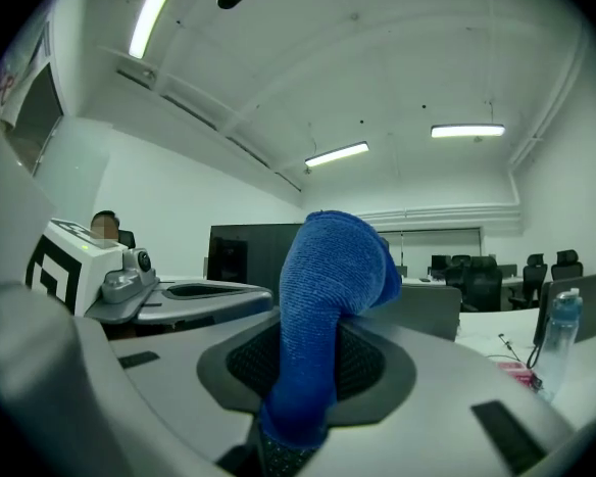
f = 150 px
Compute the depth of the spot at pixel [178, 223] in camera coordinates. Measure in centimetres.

201.5 centimetres.

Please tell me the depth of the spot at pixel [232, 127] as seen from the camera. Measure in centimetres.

Its depth is about 239.7 centimetres.

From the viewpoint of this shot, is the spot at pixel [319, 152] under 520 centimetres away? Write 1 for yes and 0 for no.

1

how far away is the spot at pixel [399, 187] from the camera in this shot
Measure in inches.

114.1 inches from the camera.

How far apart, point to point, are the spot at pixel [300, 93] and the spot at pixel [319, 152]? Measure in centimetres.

roughly 138.7 centimetres

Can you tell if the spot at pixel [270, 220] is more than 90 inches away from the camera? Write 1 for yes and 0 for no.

1

